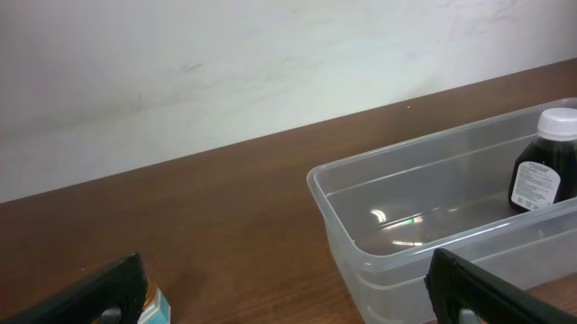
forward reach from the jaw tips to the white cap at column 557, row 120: 7.0 inches
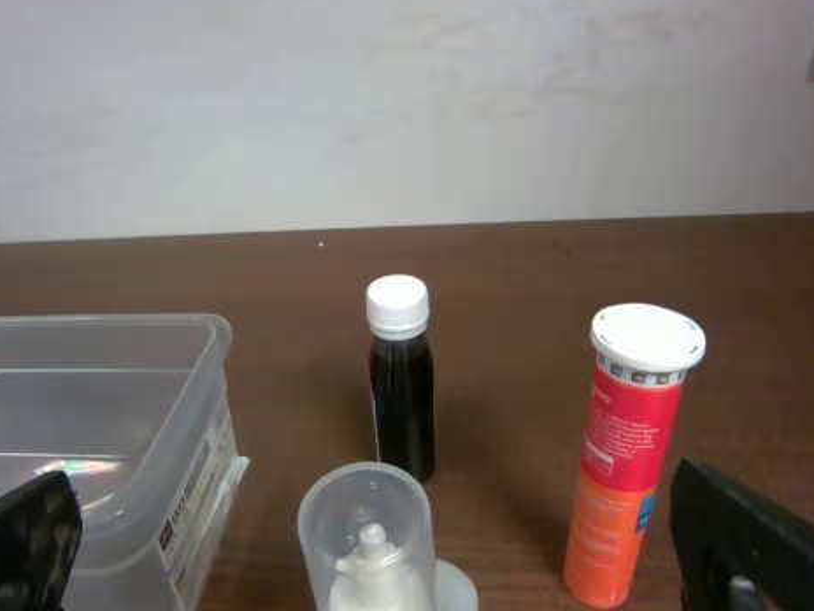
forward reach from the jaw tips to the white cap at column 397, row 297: 6.8 inches
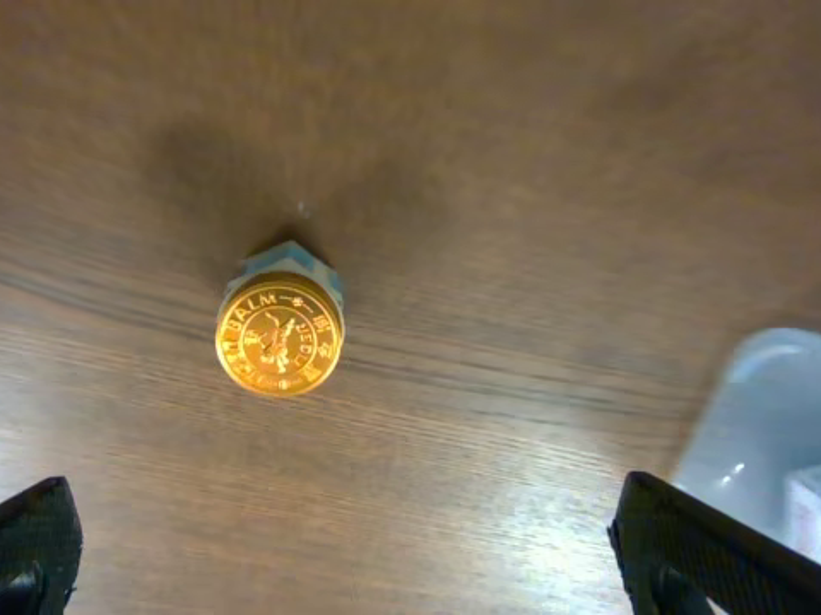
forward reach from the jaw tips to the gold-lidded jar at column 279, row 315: 3.2 inches
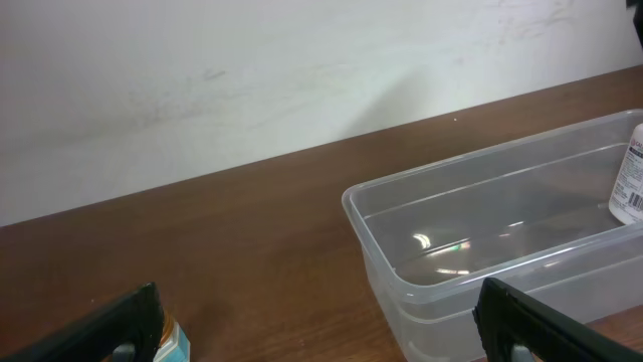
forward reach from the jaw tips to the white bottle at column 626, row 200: 8.3 inches
